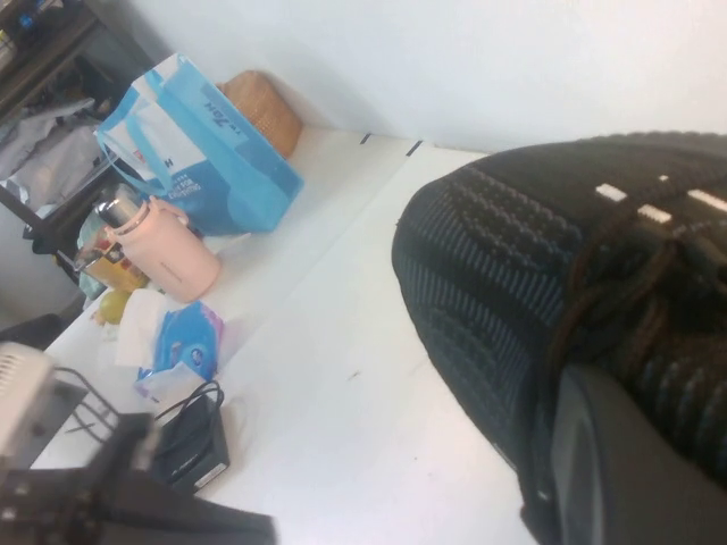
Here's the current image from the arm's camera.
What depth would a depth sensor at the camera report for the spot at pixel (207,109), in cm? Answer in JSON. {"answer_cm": 107.3}
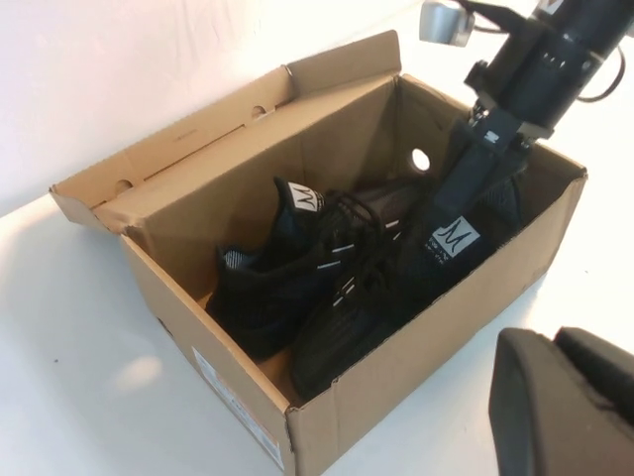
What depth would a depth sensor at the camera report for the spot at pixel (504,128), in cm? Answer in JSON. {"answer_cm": 38.8}
